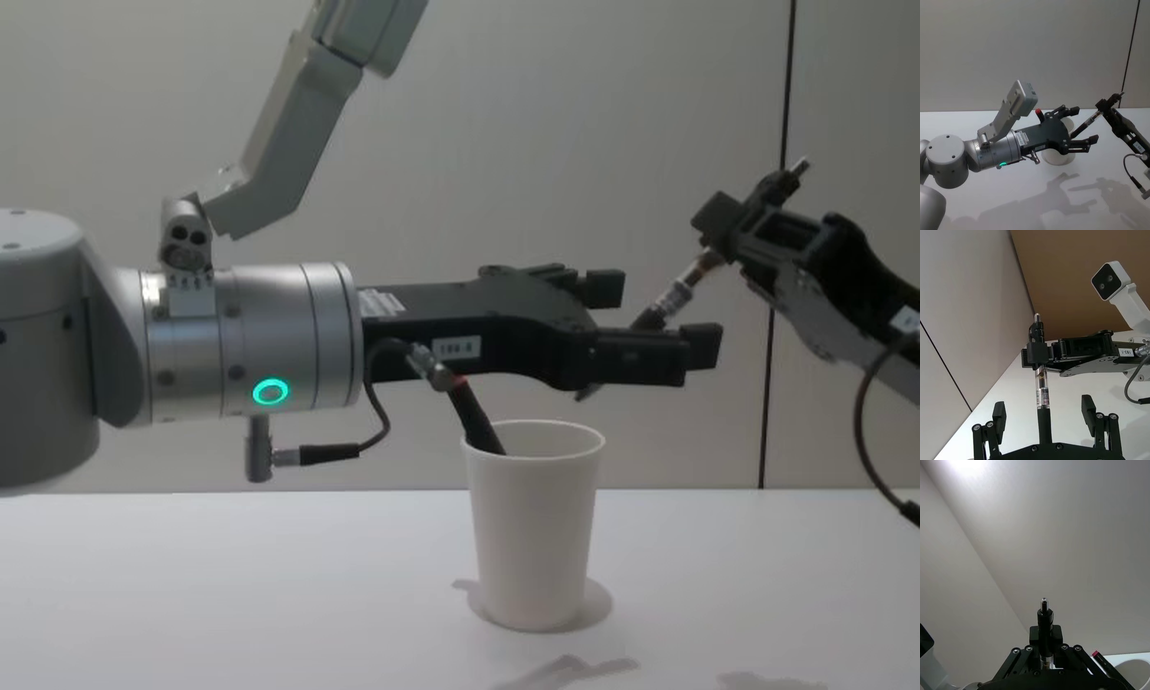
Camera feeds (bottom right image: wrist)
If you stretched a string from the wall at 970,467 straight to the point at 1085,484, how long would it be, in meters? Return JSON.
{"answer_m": 0.516}
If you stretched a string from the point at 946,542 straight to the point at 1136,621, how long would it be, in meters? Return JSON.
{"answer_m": 0.887}
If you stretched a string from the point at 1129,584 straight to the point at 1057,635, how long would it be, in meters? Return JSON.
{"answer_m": 0.368}
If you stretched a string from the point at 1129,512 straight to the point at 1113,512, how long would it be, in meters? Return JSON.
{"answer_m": 0.036}
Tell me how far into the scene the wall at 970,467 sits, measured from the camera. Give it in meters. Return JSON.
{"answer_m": 0.730}
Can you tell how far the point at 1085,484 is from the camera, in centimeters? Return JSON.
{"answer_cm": 42.7}
